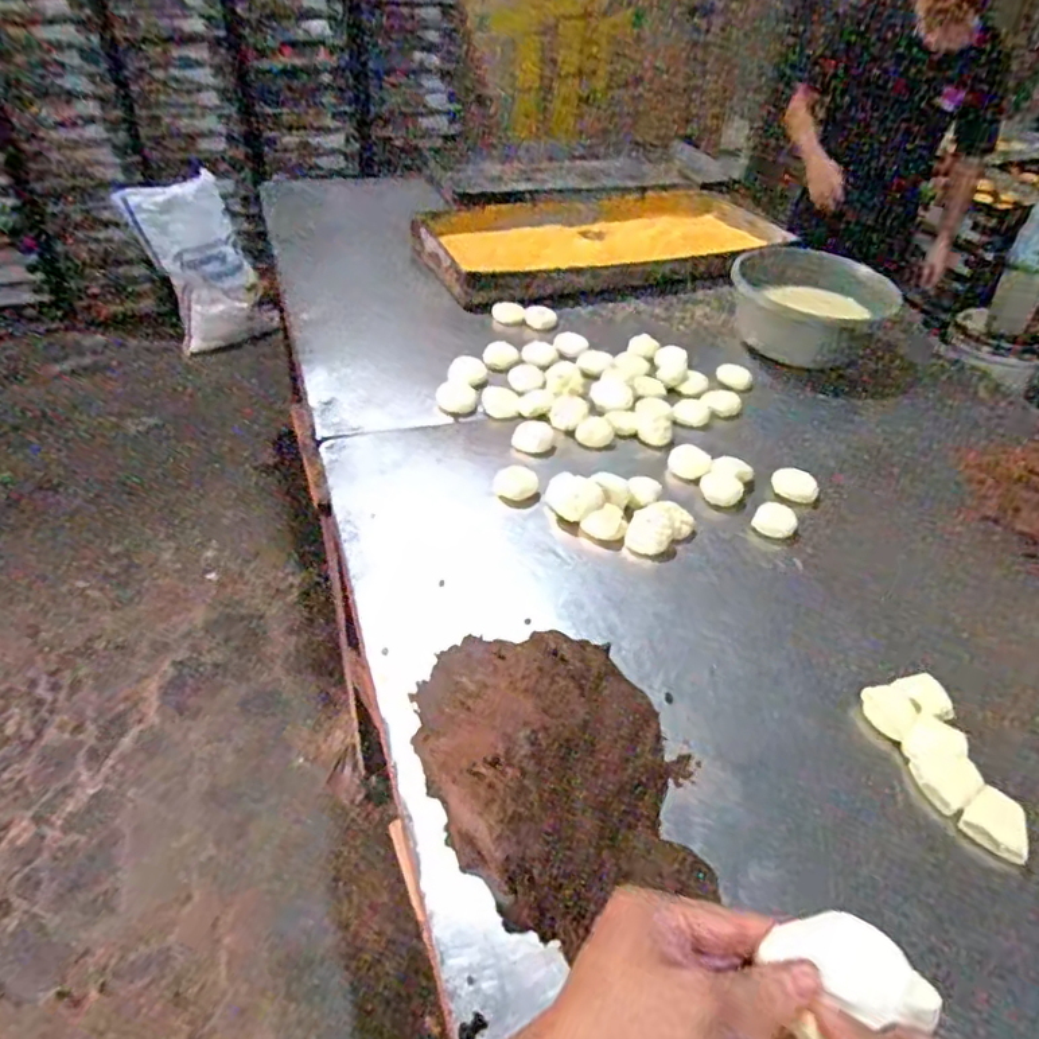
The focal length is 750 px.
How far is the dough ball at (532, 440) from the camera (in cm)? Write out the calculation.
Opposite edges: (511, 438), (555, 438)
Physical size ≈ 6.7 cm
Size in pixels = 555 - 511 = 44 px
Depth = focal length · physical size / size in pixels = 750 · 6.7 / 44 = 114.2 cm
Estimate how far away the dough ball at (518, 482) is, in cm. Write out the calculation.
Opposite edges: (492, 484), (539, 484)
Physical size ≈ 6.6 cm
Size in pixels = 539 - 492 = 47 px
Depth = focal length · physical size / size in pixels = 750 · 6.6 / 47 = 105.3 cm
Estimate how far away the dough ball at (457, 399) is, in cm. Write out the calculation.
Opposite edges: (435, 398), (478, 398)
Physical size ≈ 6.9 cm
Size in pixels = 478 - 435 = 43 px
Depth = focal length · physical size / size in pixels = 750 · 6.9 / 43 = 120.3 cm
